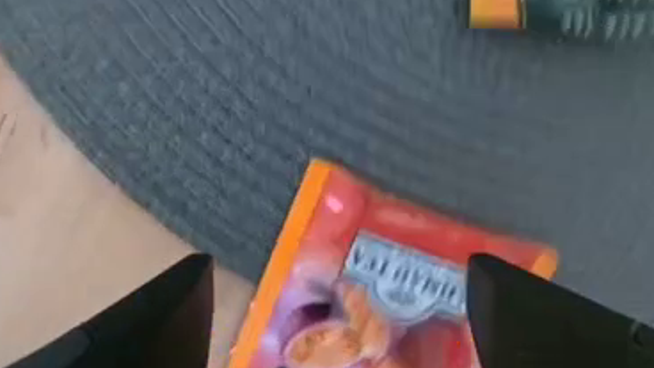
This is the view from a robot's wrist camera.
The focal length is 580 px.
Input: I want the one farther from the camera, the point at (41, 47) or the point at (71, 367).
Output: the point at (41, 47)
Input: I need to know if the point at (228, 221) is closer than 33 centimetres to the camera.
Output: yes
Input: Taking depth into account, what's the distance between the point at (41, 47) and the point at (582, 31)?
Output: about 12.9 centimetres
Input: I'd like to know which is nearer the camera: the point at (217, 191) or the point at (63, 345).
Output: the point at (63, 345)
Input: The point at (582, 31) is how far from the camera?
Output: about 14.0 centimetres
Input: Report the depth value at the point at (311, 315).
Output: about 14.6 centimetres
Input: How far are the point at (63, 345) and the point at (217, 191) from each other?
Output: about 7.6 centimetres
